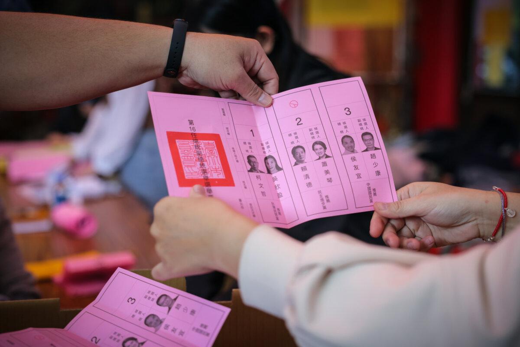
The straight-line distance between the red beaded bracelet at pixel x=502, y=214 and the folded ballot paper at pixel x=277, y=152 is 242 millimeters.
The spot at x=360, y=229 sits 740 millimeters from the camera.
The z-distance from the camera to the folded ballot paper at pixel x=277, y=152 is 614 millimeters.
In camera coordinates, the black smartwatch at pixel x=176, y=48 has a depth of 618 millimeters.
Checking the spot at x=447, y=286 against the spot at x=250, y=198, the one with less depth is the spot at x=447, y=286.
